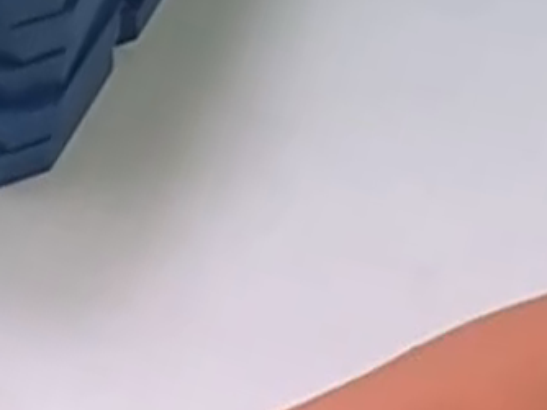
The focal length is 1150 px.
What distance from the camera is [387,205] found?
109.4 cm

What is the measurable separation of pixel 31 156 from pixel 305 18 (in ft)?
1.77

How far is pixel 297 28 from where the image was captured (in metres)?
0.96

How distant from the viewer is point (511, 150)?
1.07 metres

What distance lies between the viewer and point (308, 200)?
3.531ft

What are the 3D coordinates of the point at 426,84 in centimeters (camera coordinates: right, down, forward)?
(13.1, -10.5, 101.3)

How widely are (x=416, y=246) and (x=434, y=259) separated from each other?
2.1 centimetres

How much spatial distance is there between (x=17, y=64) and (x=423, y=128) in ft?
2.18

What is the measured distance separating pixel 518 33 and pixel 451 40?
0.06 m

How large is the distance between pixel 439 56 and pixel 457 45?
2.0cm

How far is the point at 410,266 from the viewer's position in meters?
1.14

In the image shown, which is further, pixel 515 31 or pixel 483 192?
pixel 483 192

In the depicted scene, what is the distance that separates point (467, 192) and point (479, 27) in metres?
0.18

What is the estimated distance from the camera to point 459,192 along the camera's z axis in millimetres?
1094

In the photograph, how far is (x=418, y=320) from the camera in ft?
3.83

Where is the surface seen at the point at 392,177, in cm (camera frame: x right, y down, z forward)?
(10.8, -2.6, 107.8)

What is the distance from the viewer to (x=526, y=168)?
108.0cm

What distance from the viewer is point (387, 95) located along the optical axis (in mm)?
1014

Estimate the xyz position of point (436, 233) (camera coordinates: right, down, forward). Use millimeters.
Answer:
(151, 26, 1115)
